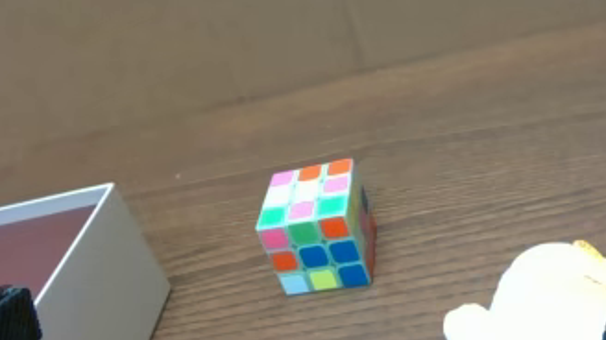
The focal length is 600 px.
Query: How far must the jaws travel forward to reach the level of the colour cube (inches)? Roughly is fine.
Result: About 8 inches, forward only.
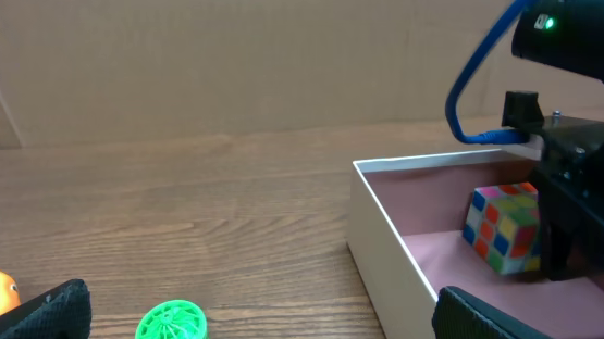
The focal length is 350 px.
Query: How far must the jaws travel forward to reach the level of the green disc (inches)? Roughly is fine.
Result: About 4 inches, forward only.
